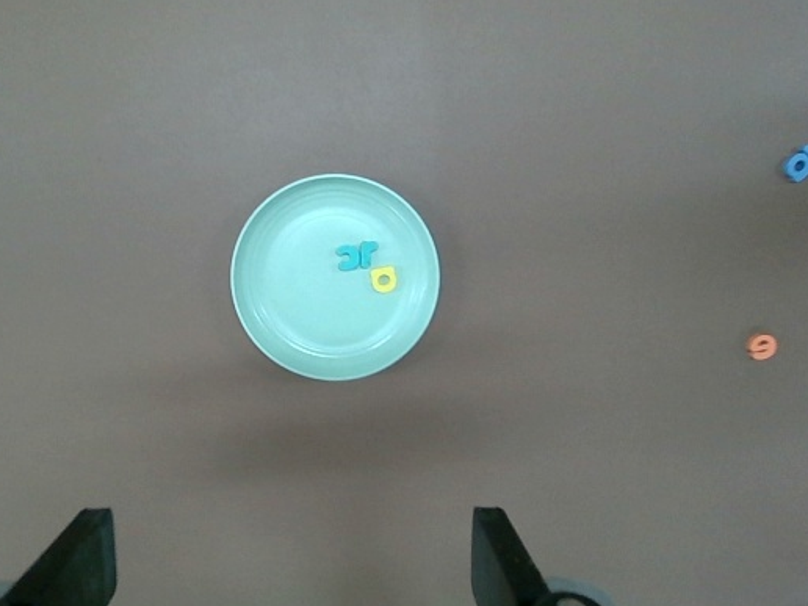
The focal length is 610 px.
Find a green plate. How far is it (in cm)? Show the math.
Pixel: (296, 340)
Opposite edges: (230, 277), (439, 277)
Span in pixels = 439 - 230 = 209 px
Actual span: about 19.9 cm
Distance from the camera = focal length * actual span / span in pixels = 610 * 19.9 / 209 = 58.1 cm
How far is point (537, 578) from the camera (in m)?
0.117
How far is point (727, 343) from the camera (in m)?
0.616
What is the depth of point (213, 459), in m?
0.629
